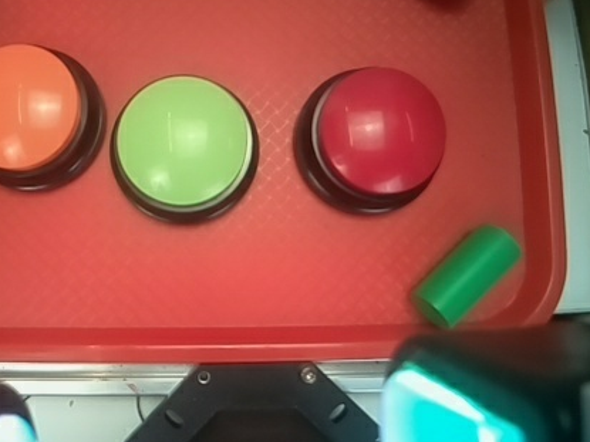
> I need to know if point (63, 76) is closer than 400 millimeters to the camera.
yes
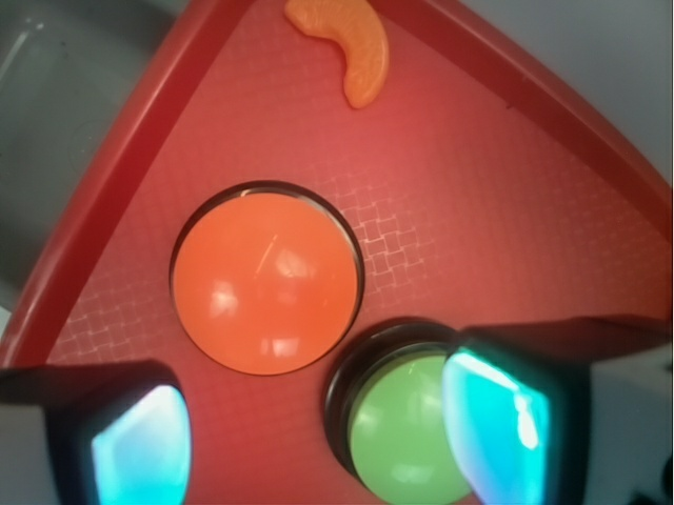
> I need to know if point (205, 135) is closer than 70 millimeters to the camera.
no
